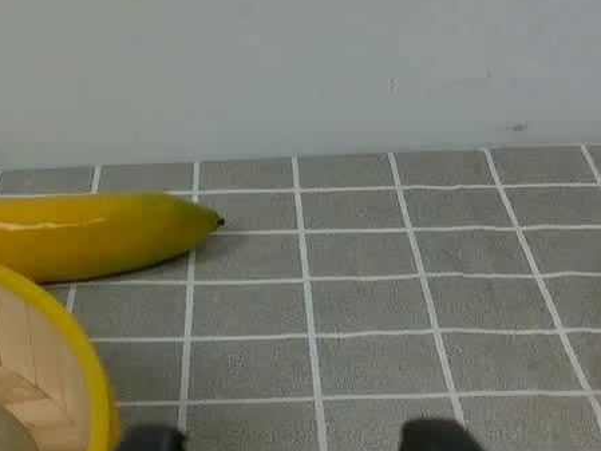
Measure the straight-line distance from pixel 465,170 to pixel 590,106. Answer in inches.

3.0 in

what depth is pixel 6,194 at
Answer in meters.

0.569 m

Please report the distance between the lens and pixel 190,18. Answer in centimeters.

56.7 cm

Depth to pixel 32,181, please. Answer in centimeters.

58.4 cm

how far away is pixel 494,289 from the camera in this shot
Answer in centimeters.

49.0 cm

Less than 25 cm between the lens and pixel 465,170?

No

